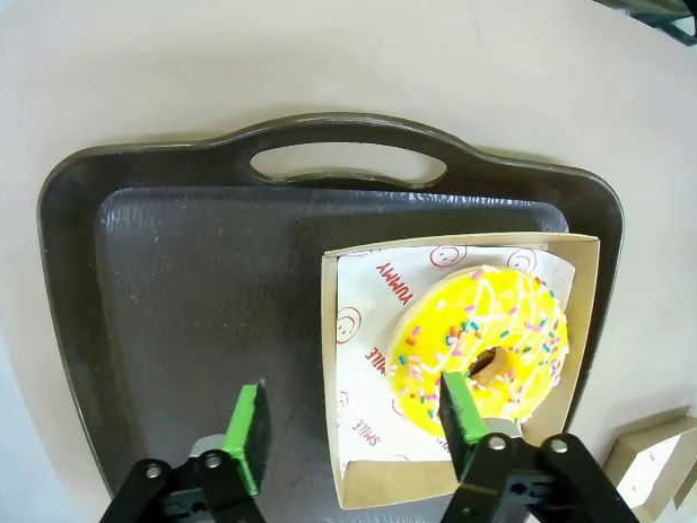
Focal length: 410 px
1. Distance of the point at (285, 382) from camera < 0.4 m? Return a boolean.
True
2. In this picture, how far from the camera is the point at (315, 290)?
Roughly 19.8 cm
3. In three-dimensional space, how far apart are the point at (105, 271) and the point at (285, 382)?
Roughly 11.2 cm
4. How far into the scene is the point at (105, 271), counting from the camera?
Roughly 18.4 cm
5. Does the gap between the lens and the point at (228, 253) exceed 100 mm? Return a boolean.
True
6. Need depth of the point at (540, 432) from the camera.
Roughly 21.5 cm
